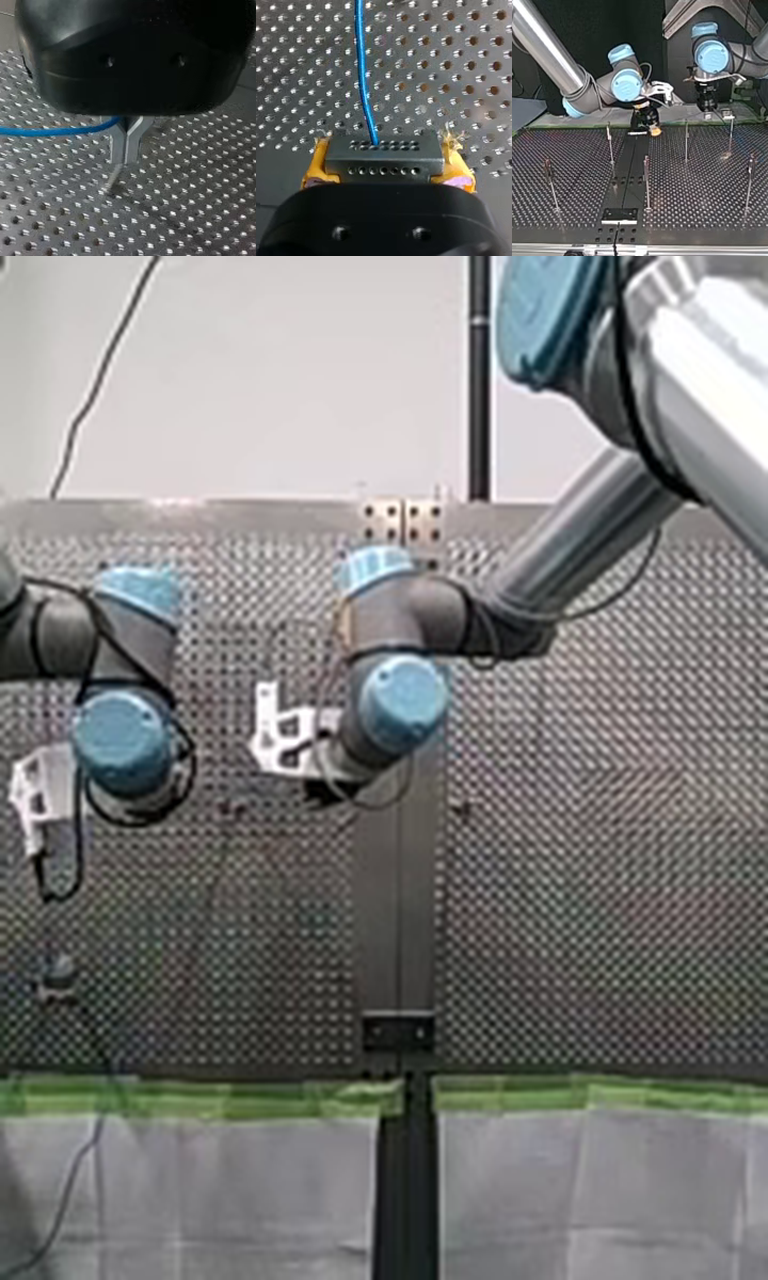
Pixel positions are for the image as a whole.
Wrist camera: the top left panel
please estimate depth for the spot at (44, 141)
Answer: About 354 mm from the camera.
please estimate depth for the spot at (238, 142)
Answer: About 431 mm from the camera.
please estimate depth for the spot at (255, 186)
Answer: About 398 mm from the camera.
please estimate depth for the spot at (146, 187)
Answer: About 356 mm from the camera.
